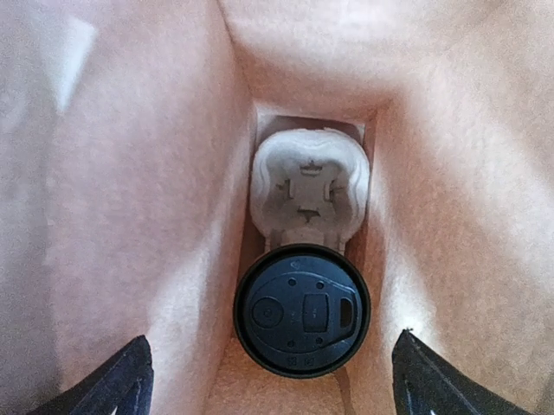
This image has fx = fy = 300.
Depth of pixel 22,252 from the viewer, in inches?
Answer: 1.9 inches
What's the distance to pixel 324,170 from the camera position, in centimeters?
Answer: 25.9 centimeters
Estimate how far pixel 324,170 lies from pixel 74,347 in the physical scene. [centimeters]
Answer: 23.0 centimeters
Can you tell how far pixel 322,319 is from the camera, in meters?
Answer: 0.166 meters
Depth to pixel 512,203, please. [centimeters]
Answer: 8.3 centimeters
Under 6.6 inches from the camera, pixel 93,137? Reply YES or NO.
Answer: YES
